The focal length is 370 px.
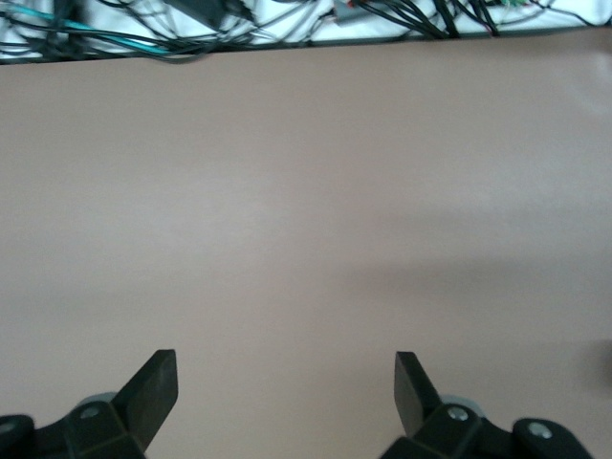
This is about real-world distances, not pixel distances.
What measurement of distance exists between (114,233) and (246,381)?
292 mm

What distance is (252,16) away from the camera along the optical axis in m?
0.525

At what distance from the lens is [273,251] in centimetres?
53.6

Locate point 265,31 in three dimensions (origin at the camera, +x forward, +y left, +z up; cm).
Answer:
(52.7, 6.2, 29.0)

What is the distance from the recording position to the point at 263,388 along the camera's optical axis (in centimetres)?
54.6

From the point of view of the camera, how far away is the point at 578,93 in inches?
20.06

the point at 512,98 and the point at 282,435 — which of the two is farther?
the point at 282,435

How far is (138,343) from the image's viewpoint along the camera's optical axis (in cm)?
55.0

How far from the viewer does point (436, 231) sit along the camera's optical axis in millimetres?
526

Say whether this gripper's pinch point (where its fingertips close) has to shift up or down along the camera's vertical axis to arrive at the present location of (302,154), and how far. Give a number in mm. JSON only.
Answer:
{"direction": "up", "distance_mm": 175}

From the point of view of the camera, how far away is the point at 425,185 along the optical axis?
1.719 ft

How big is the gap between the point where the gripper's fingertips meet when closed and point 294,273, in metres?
0.373

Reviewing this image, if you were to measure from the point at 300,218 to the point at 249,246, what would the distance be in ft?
0.279

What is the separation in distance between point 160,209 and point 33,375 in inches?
12.64

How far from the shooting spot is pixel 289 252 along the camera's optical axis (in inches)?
21.08

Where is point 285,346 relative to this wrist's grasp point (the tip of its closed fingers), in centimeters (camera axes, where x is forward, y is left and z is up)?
(37.7, 2.4, -10.3)

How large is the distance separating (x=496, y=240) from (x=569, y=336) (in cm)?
17.3

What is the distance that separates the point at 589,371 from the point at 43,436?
65.1cm

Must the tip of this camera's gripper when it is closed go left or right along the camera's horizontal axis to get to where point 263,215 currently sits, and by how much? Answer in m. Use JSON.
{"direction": "left", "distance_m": 0.055}

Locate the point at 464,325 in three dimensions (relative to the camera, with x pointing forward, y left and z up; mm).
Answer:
(530, -223, -132)

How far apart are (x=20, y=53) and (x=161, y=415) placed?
63.9cm

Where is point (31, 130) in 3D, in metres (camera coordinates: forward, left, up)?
(0.542, 0.410, 0.152)

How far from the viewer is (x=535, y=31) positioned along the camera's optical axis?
51.2 cm
